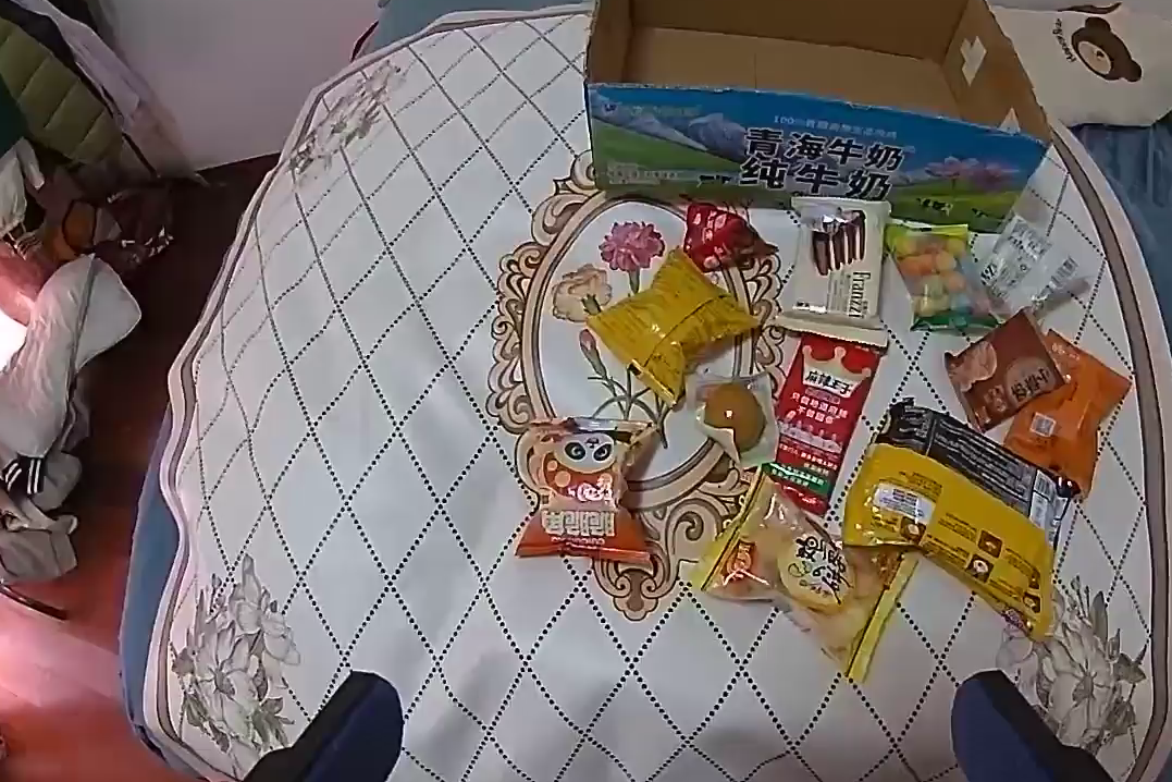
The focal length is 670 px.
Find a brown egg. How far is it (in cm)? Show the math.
Location: (727, 405)
Opposite edges: (710, 391), (761, 435)
Span in pixels = sqrt((761 - 710)^2 + (435 - 391)^2) = 67 px
Real span ≈ 3.8 cm
Depth = focal length * real span / span in pixels = 670 * 3.8 / 67 = 38.0 cm
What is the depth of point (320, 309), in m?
0.403
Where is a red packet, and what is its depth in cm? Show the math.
Location: (824, 391)
Opposite edges: (775, 406), (851, 433)
Span in pixels = sqrt((851 - 775)^2 + (433 - 406)^2) = 81 px
Real span ≈ 4.6 cm
Depth = focal length * real span / span in pixels = 670 * 4.6 / 81 = 38.0 cm
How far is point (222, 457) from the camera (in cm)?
37.1
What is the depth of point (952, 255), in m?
0.404
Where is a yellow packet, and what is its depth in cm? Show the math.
Location: (667, 321)
Opposite edges: (629, 363), (712, 284)
Span in pixels = sqrt((712 - 629)^2 + (363 - 284)^2) = 115 px
Real span ≈ 6.8 cm
Depth = focal length * real span / span in pixels = 670 * 6.8 / 115 = 39.6 cm
